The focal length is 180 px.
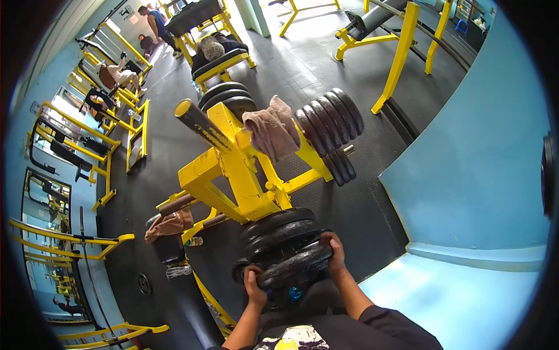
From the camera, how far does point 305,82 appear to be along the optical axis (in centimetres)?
166.6

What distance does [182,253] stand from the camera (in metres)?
0.934

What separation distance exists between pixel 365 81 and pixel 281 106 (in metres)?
1.618

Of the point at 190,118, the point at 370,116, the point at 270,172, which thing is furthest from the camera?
the point at 370,116

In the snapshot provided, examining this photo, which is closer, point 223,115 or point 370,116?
point 223,115

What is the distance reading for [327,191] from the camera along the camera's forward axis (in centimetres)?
137.0

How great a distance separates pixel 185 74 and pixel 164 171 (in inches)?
58.18

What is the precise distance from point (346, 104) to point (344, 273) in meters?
0.506

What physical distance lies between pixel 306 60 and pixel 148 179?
2495mm

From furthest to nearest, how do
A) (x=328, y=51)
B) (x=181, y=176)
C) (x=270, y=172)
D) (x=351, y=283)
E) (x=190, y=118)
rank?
1. (x=328, y=51)
2. (x=270, y=172)
3. (x=181, y=176)
4. (x=351, y=283)
5. (x=190, y=118)

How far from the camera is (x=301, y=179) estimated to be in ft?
3.626

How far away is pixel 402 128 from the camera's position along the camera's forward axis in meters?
1.289

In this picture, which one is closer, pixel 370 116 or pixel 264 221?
pixel 264 221

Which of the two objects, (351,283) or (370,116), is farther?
(370,116)

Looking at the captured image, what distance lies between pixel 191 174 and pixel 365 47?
2091 millimetres

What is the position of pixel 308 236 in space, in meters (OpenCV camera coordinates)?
(0.088, 0.191, 0.550)

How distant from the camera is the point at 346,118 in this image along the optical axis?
51.1 cm

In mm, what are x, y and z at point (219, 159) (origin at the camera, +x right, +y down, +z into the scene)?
(-169, -48, 477)

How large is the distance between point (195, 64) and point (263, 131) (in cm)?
167.3

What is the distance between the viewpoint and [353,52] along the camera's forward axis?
152.9cm

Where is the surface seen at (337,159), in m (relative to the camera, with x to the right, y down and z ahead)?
(0.296, -0.091, 0.909)

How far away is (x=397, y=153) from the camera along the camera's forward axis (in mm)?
1338

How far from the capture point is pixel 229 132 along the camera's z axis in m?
0.494
